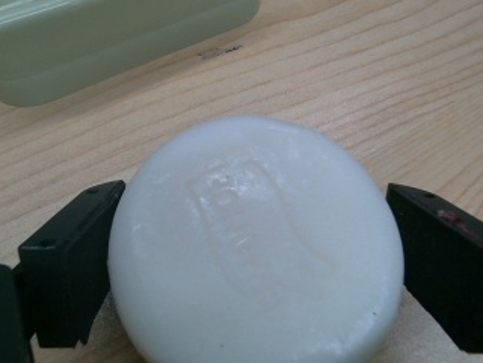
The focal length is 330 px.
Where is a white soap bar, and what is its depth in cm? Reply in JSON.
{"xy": [255, 262], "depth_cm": 6.2}
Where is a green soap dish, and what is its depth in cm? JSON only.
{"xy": [41, 47], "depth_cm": 10.8}
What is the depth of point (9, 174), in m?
0.112
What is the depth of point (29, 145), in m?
0.117
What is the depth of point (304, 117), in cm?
12.4
